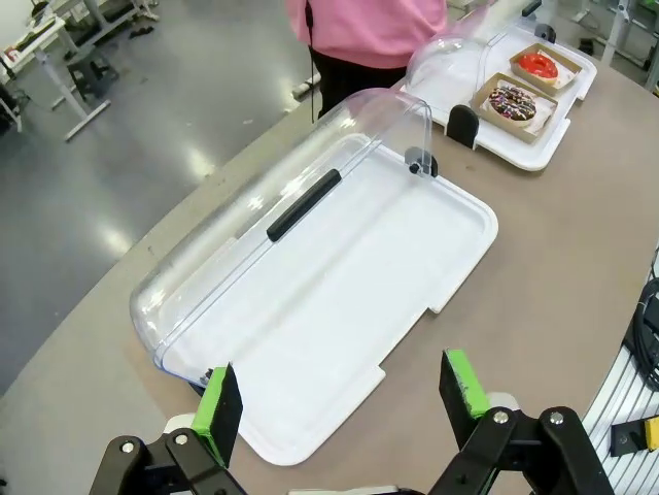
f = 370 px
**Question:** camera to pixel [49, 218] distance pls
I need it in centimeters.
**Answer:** 205.3 cm

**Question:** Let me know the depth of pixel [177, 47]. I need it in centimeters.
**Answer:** 279.5 cm

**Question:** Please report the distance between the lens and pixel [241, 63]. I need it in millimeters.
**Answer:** 2440 mm

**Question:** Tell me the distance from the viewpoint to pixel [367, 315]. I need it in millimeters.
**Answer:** 488 mm

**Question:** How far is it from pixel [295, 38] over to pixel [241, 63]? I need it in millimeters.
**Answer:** 450 mm

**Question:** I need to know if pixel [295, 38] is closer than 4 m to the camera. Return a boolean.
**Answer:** true

